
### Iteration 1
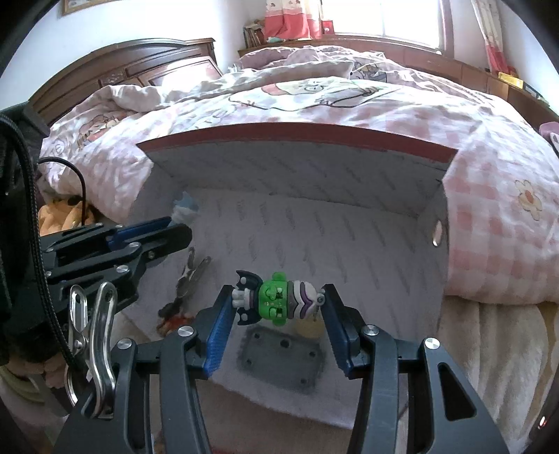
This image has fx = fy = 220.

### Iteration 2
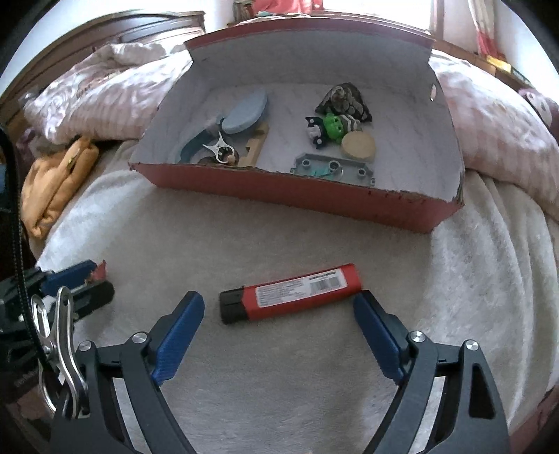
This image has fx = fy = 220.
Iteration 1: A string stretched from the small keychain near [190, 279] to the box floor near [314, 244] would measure 4.7 in.
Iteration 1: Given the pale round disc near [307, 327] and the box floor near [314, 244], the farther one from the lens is the box floor.
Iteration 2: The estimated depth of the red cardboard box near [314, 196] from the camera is 5.4 in.
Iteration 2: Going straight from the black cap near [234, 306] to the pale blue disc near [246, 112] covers 6.8 in.
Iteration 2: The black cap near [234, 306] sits 4.4 in from the camera.
